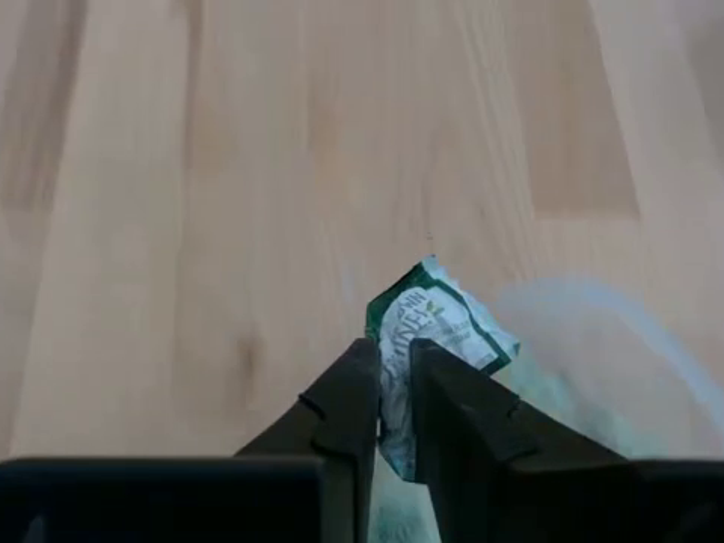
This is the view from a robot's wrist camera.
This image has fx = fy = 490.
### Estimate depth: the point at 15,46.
0.193 meters

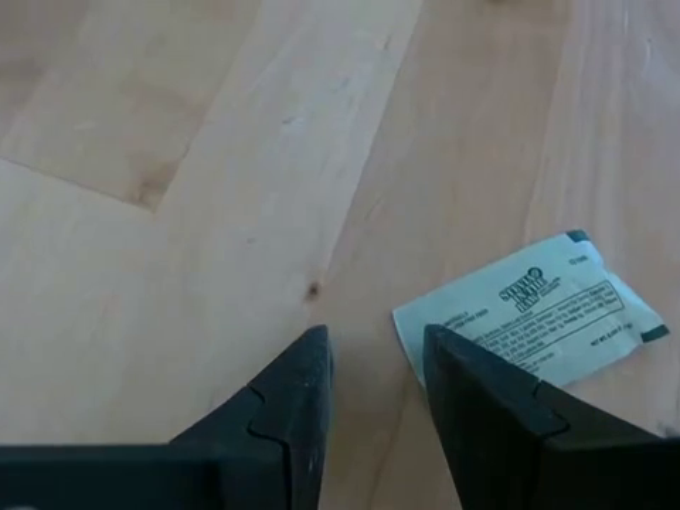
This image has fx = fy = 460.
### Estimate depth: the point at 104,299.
0.098 meters

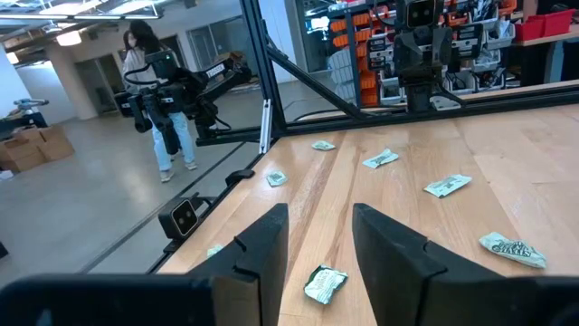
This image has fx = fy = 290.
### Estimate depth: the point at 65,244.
2.220 meters

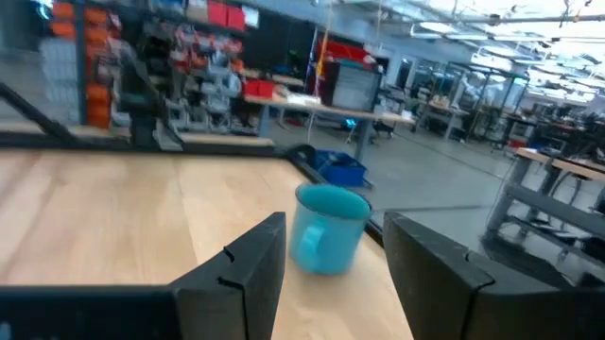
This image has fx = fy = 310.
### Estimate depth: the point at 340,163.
3.122 meters

